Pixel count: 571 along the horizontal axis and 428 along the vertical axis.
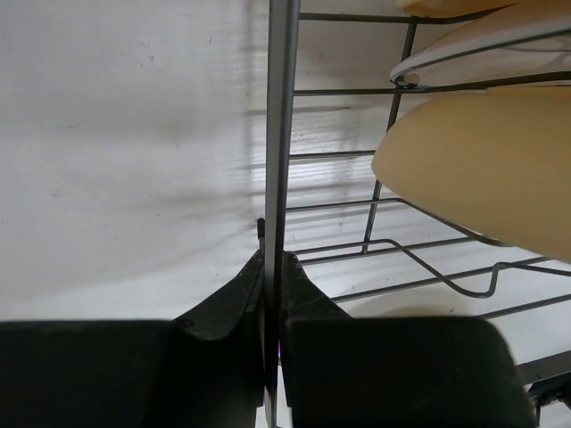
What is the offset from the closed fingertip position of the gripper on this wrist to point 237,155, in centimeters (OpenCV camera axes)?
(-2.1, -5.0, 3.7)

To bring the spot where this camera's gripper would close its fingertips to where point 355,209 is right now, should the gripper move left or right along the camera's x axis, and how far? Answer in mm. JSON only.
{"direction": "right", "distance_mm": 51}

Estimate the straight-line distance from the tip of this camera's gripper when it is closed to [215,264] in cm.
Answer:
8.8

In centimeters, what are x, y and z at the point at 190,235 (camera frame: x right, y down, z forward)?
(-5.8, 1.0, 20.8)

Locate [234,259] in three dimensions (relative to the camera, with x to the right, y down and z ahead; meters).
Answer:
(-0.035, 0.027, 0.229)

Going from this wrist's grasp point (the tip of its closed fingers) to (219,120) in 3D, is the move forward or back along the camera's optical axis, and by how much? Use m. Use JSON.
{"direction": "forward", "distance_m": 0.024}

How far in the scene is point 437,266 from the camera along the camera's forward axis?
0.297m

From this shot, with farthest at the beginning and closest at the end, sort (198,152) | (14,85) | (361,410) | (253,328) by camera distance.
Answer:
(198,152) → (14,85) → (253,328) → (361,410)

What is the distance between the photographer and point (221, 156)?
184 mm

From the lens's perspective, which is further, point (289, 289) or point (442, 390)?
point (289, 289)

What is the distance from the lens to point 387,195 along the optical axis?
235mm

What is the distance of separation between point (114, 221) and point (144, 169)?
0.036 m

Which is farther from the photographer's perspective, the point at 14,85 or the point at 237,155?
the point at 237,155

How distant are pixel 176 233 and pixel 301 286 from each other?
127 mm

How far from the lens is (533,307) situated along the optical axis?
0.394 meters

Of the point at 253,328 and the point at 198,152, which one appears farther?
the point at 198,152

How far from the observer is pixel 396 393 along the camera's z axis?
0.096ft

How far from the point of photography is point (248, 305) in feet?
0.283

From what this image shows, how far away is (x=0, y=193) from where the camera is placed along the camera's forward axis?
164 mm

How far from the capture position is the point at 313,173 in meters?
0.207

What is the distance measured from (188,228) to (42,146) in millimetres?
82

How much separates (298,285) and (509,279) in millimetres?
330

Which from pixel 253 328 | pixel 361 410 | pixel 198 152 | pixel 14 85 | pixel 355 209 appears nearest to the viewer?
pixel 361 410

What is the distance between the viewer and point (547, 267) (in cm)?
35.1

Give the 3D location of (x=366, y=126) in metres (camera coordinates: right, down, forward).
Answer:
(0.045, -0.053, 0.198)

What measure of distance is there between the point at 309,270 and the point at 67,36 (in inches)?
7.55

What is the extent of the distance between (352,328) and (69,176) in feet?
0.586
